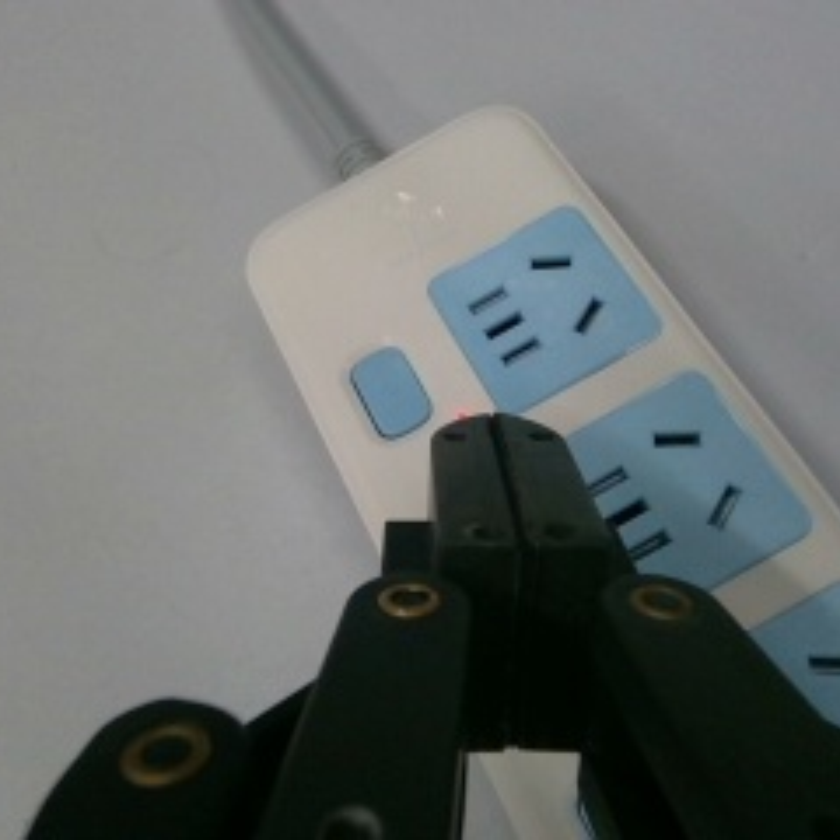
Input: How wide must the gripper open to fit around the small blue switch?
Output: 0.011 metres, roughly.
